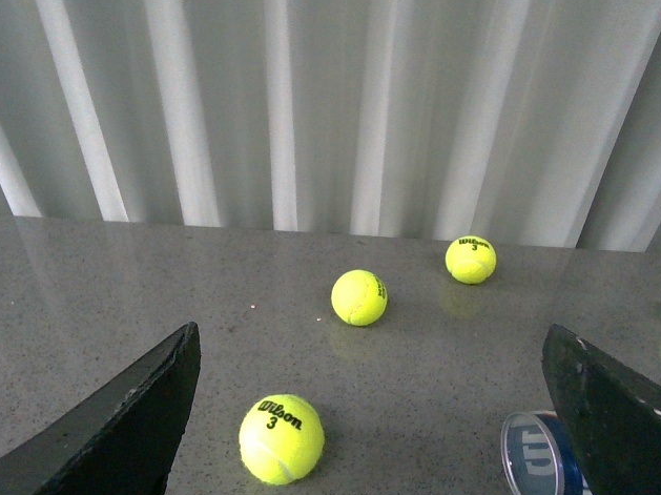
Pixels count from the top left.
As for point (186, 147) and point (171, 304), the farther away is point (186, 147).
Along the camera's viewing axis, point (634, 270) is 66.6 cm out.
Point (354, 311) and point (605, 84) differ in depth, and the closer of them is point (354, 311).
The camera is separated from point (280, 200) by 69.5 cm.
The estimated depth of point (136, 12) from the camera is 55.6 cm.
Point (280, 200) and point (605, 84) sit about 50.1 cm from each other.
